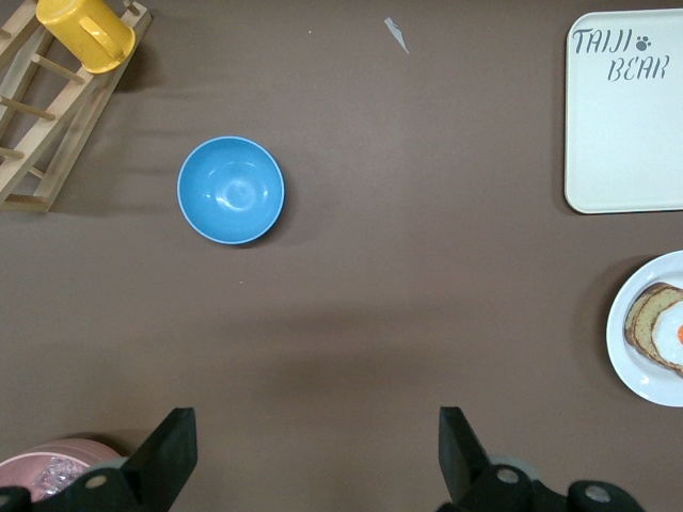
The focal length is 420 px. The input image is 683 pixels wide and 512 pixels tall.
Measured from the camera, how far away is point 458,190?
1.876ft

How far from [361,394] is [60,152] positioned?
533 mm

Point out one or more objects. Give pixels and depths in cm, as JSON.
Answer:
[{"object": "white plate", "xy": [630, 353], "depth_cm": 58.7}]

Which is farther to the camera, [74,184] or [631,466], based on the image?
[631,466]

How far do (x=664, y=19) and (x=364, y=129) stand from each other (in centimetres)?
42.3

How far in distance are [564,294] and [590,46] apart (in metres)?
0.340

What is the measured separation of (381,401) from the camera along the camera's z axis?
23.70 inches

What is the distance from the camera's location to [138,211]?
1.875 ft

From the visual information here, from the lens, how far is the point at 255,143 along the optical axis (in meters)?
0.513

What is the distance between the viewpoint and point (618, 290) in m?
0.589

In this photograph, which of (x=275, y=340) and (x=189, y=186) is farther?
(x=275, y=340)

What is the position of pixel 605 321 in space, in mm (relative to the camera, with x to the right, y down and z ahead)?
(378, 88, 594)

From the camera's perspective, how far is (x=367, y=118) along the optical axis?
1.841ft

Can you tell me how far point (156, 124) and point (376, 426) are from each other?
52.7cm

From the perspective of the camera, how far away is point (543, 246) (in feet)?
1.907

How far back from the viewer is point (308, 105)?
0.559m

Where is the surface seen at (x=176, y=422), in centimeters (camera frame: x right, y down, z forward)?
(-5.5, 5.3, 13.5)
